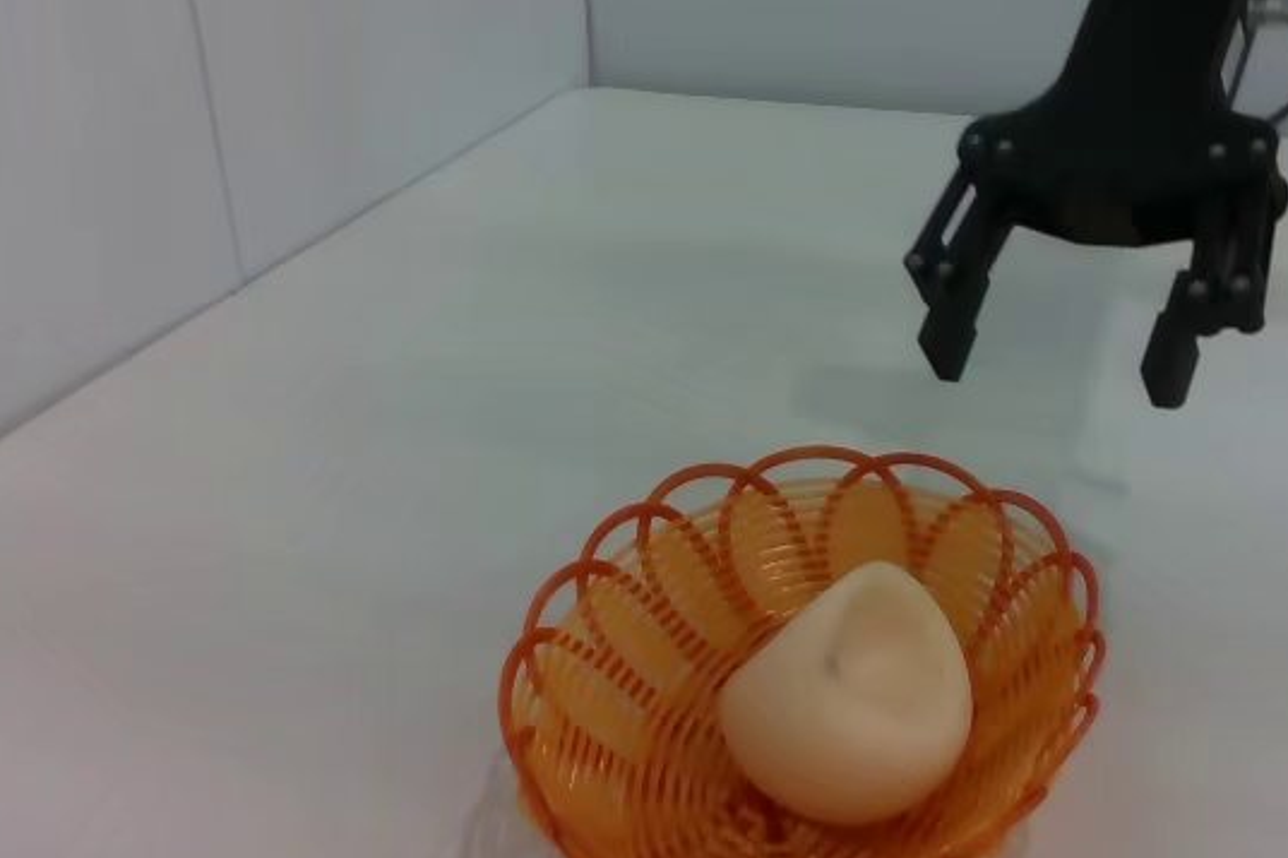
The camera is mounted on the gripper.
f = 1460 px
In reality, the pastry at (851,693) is 6.2 cm wide.
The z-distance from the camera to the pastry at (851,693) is 34.4 cm.
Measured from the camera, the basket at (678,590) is 40.3 cm away.
